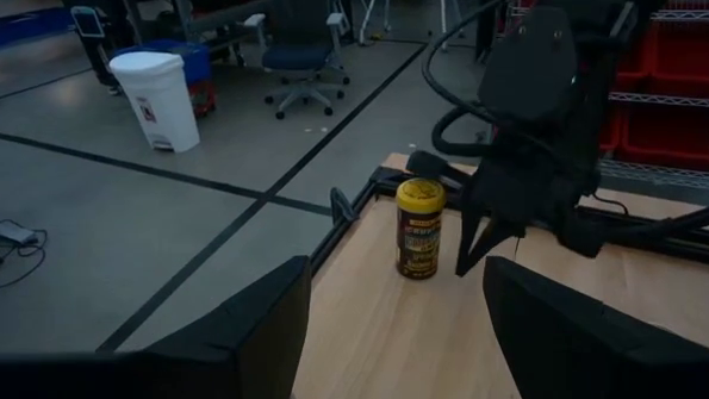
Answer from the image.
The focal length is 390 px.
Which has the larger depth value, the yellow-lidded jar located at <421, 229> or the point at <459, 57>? the point at <459, 57>
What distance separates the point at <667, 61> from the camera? ~1.68 meters
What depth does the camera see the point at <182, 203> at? ~2.24 meters
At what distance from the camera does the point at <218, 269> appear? ~1.78 meters
